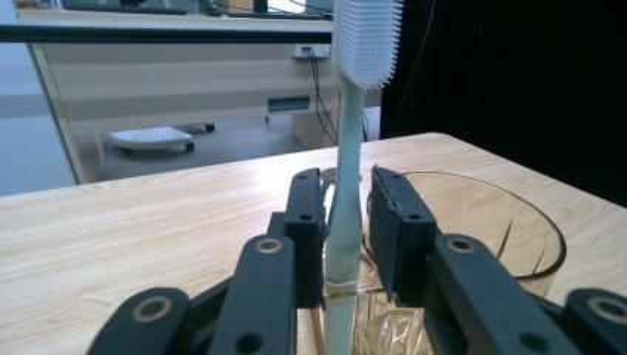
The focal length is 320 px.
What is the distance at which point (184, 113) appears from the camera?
1.325 meters

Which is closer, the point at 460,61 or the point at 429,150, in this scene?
the point at 429,150

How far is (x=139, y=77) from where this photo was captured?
119.9 centimetres

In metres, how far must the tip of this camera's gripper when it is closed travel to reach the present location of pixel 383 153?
0.356

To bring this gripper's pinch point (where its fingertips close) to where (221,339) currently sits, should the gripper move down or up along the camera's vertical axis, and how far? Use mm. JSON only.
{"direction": "down", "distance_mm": 17}

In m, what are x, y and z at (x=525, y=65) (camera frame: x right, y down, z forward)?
(0.731, -0.386, 1.097)

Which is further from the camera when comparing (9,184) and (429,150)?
(9,184)

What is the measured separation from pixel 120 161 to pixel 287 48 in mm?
1090

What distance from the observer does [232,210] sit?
308mm

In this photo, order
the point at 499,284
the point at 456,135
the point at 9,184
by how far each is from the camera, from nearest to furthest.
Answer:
1. the point at 499,284
2. the point at 9,184
3. the point at 456,135

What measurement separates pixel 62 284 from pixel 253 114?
1295 mm

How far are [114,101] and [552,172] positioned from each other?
5.188ft

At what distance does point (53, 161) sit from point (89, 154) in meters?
0.236

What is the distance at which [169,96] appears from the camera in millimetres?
1273

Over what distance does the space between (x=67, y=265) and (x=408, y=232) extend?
26.3 cm

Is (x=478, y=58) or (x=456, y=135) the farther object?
(x=456, y=135)

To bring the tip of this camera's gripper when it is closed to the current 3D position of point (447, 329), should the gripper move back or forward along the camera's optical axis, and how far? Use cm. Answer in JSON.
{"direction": "back", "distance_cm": 4.6}

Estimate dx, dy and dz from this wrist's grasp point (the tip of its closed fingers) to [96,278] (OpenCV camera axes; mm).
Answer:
(-162, 64, 110)

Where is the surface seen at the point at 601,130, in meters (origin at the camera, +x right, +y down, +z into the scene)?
(0.838, -0.137, 0.928)

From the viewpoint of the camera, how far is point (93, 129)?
1.208m

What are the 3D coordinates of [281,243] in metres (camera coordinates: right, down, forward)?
(-0.007, 0.015, 0.072)

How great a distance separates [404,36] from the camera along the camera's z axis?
4.312 ft

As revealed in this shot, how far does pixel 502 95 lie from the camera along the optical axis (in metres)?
1.199

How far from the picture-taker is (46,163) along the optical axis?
3.795ft

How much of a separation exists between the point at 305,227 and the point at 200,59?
1351mm

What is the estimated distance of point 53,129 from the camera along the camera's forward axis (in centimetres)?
112.1

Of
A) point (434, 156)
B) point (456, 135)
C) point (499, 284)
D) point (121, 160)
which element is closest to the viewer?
point (499, 284)
